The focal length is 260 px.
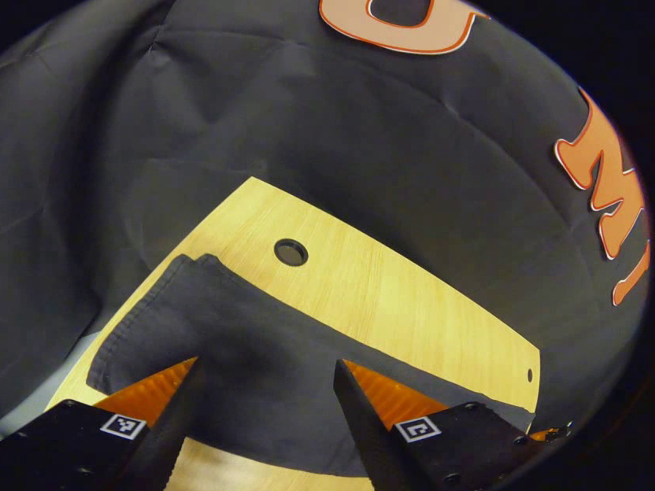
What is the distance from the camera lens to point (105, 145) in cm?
30.0

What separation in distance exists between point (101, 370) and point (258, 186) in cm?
41.2

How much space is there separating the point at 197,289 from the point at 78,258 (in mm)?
438

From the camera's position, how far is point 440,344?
40.5cm

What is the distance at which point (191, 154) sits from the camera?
1.455 ft

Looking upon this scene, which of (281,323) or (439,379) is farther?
(439,379)

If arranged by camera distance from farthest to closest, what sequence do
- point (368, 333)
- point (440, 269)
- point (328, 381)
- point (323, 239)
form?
point (440, 269), point (323, 239), point (368, 333), point (328, 381)

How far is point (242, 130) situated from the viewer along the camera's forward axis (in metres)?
0.42

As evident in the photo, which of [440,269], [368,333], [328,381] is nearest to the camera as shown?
[328,381]

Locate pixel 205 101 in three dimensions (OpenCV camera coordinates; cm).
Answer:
(-20.7, -31.8, 36.0)

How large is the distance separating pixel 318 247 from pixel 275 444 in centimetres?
32.4

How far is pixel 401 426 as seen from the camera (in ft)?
0.22

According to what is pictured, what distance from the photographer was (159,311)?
0.21 meters

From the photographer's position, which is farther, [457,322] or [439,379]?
[457,322]

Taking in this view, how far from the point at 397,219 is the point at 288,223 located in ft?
0.69

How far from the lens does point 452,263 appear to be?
1.663 feet

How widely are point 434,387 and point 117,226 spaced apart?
765 mm

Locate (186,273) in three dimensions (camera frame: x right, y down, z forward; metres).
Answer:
(-0.163, 0.036, 0.257)

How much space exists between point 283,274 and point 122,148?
0.43 metres

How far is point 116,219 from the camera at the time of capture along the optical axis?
43.3cm

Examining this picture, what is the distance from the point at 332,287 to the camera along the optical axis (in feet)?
1.20

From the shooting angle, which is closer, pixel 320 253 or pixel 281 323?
pixel 281 323

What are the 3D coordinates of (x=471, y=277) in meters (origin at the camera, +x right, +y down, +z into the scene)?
(0.344, 0.075, 0.522)
